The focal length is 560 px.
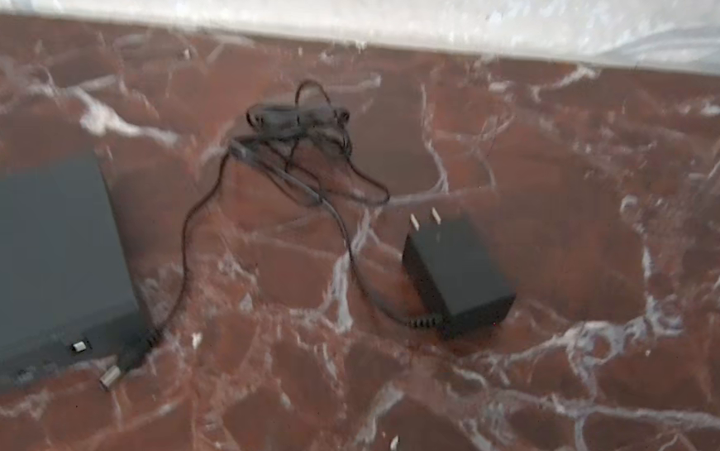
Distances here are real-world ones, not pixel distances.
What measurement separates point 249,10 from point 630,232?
321 millimetres

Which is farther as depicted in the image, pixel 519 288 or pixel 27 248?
pixel 519 288

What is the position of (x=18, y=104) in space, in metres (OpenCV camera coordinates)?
(-0.219, -0.072, 0.351)

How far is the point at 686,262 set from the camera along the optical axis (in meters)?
0.32

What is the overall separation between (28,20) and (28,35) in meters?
0.02

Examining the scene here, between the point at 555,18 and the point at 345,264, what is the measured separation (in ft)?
0.92

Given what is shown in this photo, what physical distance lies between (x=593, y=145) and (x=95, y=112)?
32.0cm

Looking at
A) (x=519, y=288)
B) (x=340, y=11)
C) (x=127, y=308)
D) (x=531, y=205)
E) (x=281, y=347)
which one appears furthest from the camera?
(x=340, y=11)

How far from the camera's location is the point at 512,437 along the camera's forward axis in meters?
0.25

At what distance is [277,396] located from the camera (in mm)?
250

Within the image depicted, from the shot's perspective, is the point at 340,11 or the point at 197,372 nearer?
the point at 197,372

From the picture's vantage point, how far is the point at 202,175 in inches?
12.91

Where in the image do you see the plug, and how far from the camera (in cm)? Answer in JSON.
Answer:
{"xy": [122, 365], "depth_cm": 24.6}

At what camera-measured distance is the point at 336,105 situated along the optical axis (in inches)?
14.72

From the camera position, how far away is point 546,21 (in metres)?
0.45

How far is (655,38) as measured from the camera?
45.7 cm

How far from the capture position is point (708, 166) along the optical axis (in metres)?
0.37

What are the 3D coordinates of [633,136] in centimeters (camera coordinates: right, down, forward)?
(17.9, -5.4, 37.8)
